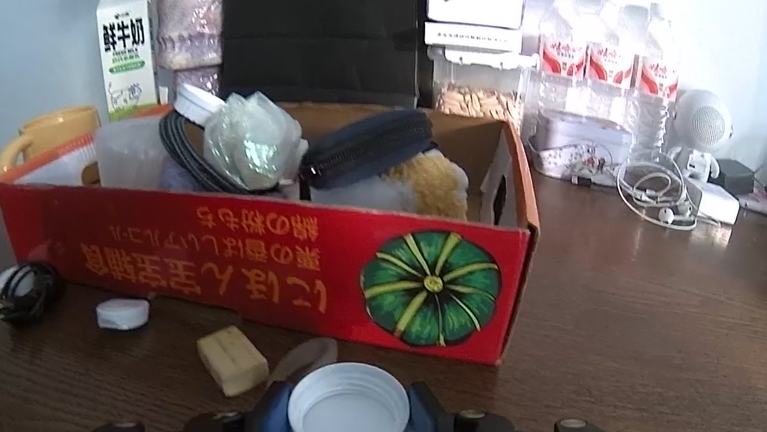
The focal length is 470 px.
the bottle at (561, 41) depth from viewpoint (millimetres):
458
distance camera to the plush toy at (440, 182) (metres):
0.268
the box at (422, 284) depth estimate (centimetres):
19.5
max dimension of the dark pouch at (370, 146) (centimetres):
6.9
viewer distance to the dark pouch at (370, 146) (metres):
0.215
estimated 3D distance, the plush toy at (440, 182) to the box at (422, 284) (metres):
0.098
